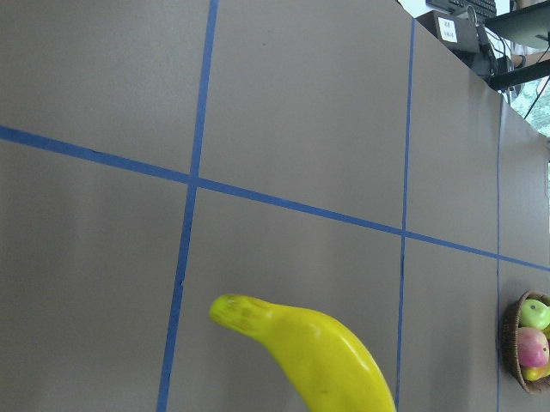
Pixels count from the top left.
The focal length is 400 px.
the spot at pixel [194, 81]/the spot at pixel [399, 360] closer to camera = the spot at pixel [194, 81]
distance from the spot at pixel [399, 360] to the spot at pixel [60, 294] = 50.7 centimeters
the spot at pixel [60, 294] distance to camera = 31.8 centimeters
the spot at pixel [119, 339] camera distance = 34.7 centimeters
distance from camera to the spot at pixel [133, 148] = 36.6 centimeters
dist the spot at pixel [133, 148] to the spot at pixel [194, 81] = 10.1 centimeters
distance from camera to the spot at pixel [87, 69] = 34.3 centimeters
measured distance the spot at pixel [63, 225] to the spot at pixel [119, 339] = 11.0 centimeters
